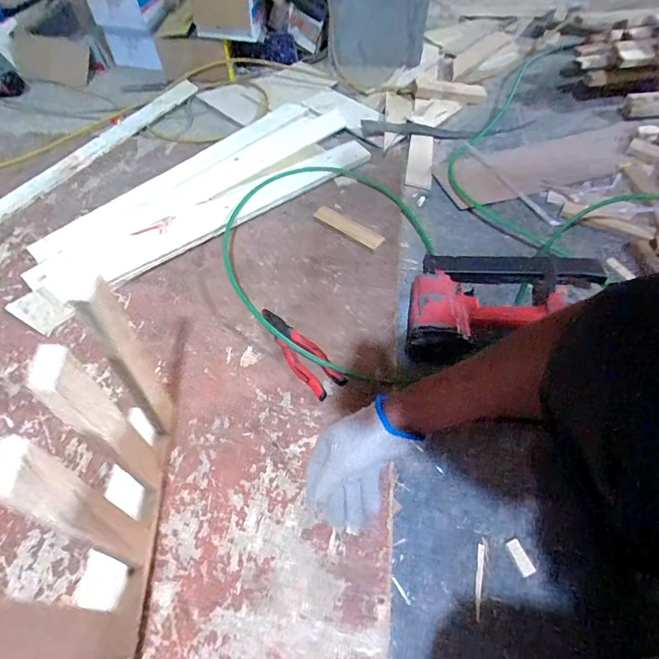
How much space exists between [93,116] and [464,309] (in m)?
1.198

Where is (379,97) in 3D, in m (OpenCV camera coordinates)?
(0.135, -0.624, 1.094)

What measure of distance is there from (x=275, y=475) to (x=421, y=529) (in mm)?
206

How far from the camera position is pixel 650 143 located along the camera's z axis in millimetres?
896

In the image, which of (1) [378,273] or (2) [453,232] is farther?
(2) [453,232]

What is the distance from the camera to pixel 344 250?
2.574 ft

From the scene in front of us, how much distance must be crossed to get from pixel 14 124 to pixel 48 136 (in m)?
0.177

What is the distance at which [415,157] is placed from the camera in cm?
93.7

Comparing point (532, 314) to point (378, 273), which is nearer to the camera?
point (532, 314)

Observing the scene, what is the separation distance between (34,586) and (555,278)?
34.45 inches

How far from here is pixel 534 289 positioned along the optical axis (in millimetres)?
724

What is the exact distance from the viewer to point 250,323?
69.8cm

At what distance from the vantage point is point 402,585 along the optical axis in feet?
1.639

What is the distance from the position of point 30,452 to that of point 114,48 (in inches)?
58.96

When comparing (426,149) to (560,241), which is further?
(426,149)

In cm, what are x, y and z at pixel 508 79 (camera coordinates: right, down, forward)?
(51.2, -71.5, 116.2)

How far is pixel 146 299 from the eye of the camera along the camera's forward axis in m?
0.748

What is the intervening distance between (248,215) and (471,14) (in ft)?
3.846

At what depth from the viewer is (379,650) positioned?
455mm

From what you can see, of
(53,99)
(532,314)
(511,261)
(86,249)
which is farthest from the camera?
(53,99)

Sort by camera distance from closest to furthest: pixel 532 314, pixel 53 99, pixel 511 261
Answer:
pixel 532 314 < pixel 511 261 < pixel 53 99

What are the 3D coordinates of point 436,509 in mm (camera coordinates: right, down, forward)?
(144, 243, 549)

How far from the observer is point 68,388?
34.7cm
